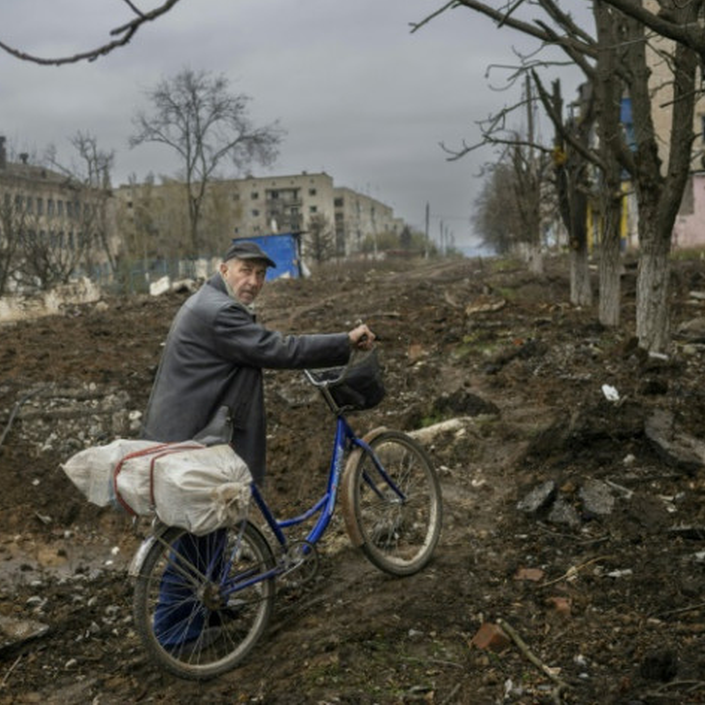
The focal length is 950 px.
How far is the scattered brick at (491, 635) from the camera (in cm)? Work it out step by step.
Edge pixels: (471, 640), (511, 640)
Physical span: about 17.9 cm
Span in the image = 511 - 471 = 40 px
Distance from the camera = focal length * physical span / span in the image = 950 * 17.9 / 40 = 425.1 cm
